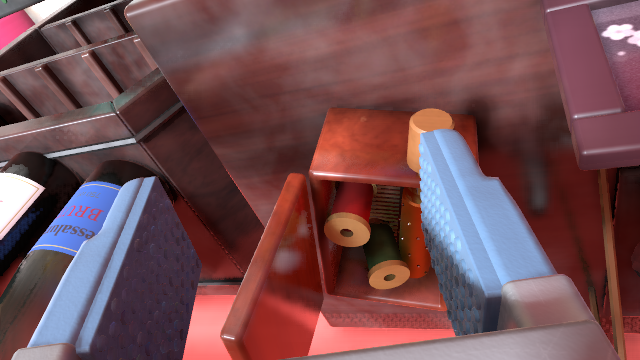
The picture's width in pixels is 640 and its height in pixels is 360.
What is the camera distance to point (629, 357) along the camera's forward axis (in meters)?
0.398

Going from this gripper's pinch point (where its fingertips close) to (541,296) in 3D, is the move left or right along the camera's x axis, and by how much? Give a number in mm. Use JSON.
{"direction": "right", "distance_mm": 42}

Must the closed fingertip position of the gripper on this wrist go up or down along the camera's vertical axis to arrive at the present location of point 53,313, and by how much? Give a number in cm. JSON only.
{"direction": "down", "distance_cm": 1.9}

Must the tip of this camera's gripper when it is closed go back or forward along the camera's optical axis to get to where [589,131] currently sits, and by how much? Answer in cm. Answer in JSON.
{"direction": "forward", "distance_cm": 2.2}

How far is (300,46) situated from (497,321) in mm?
207

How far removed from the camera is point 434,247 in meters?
0.118

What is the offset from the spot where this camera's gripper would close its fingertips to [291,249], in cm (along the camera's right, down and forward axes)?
(-0.9, 2.9, 10.0)

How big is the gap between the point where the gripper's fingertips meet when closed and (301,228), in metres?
0.115

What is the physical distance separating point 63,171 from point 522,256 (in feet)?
1.533

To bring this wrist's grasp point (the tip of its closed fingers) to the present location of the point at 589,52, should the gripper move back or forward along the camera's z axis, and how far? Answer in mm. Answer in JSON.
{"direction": "forward", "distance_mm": 43}

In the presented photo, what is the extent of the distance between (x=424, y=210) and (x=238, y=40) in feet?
0.593

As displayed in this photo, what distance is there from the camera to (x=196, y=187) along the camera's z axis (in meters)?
0.459

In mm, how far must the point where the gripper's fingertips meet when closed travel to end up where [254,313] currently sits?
79

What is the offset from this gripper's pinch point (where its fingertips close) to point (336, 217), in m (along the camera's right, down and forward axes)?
(0.015, 0.014, 0.121)

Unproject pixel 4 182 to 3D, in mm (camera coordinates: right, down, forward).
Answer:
(-291, 2, 411)

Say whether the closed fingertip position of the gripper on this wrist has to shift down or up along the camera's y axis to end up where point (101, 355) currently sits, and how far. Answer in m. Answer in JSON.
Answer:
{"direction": "down", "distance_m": 0.026}

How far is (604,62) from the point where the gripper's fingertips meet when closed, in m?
0.130

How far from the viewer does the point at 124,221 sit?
0.352 ft

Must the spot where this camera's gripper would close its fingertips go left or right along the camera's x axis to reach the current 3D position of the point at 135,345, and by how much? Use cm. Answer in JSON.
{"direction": "left", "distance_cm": 3.4}

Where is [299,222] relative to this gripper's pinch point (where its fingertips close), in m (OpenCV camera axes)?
(-0.005, 0.015, 0.108)
